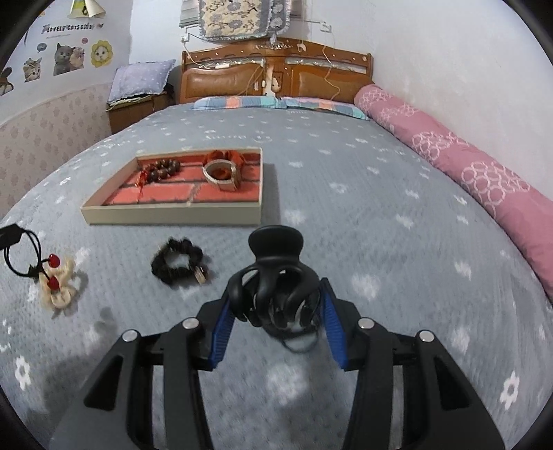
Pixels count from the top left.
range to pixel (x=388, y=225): 311 mm
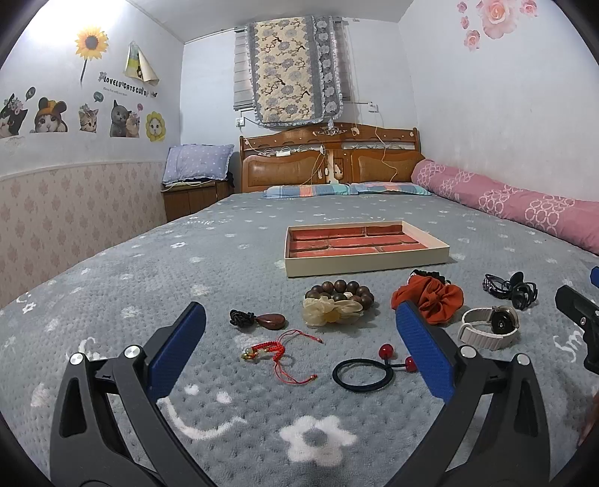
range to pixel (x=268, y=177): 2037 mm
